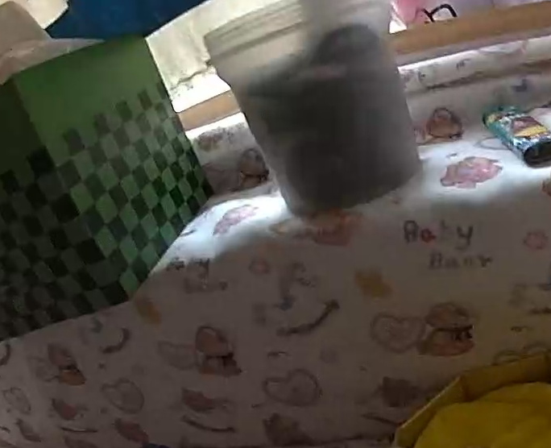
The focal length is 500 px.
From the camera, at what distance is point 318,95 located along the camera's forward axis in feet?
0.708

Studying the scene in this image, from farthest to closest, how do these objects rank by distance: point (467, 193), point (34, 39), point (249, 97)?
point (34, 39) → point (249, 97) → point (467, 193)

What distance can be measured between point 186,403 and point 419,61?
0.263 metres

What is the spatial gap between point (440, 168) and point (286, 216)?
0.080 meters

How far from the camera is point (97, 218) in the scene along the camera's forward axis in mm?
239

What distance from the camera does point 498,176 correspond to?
0.653ft

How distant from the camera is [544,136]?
19.9cm

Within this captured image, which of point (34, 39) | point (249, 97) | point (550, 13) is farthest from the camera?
point (550, 13)

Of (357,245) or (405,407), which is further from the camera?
(405,407)

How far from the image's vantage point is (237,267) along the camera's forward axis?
0.807 ft

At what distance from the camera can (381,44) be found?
21.5cm

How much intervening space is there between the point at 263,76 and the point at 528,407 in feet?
0.675

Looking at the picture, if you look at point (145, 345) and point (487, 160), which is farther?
point (145, 345)

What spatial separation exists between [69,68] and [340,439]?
0.873 feet

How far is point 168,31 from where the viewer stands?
30.0 cm

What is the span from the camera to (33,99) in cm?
21.3

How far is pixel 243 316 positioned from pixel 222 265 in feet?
0.100

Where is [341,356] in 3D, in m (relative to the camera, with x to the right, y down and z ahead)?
(0.034, 0.070, 0.252)

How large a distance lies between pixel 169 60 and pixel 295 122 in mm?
140

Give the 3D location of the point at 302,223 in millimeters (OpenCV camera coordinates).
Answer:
(13, 0, 236)

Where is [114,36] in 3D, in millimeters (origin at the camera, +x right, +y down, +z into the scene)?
(-107, -121, 290)

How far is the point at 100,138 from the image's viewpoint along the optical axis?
0.253 m

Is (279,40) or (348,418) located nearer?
(279,40)
